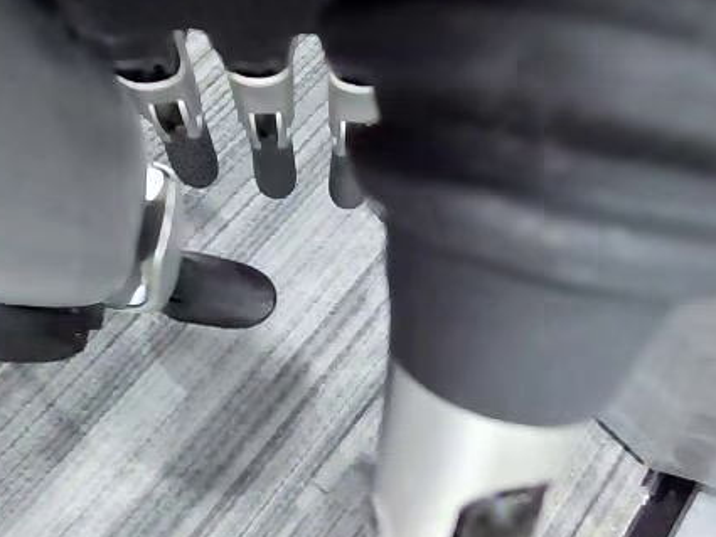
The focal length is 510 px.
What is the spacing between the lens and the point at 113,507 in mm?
505

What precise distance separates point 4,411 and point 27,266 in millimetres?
474

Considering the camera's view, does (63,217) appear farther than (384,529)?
Yes

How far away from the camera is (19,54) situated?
9.7cm

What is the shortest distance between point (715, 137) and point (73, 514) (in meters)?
0.612

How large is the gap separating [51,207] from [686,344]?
1.335 feet

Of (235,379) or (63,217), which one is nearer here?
(63,217)

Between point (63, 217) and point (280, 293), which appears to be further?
point (280, 293)

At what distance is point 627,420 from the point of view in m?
0.555

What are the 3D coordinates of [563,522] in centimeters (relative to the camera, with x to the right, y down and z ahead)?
(24.0, 29.9, 59.1)

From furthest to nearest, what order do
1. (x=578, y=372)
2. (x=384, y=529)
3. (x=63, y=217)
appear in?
(x=63, y=217) > (x=384, y=529) > (x=578, y=372)

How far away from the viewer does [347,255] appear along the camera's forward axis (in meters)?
0.596

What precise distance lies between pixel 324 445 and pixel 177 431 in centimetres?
15.8

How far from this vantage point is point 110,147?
13.8 cm

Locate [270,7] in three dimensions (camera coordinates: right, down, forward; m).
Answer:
(-0.011, -0.032, 0.065)

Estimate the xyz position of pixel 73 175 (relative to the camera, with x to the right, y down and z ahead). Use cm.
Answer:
(-7.2, -2.3, 12.9)

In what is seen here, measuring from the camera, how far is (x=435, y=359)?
0.068 meters

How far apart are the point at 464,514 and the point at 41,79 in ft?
0.377

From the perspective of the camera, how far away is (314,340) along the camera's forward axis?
1.873 ft

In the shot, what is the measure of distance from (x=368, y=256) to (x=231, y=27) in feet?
1.749

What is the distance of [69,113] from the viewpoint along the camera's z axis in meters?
0.117

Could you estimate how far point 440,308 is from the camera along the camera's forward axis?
6.4 centimetres

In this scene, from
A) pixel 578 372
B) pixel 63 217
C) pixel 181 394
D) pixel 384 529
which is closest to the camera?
pixel 578 372
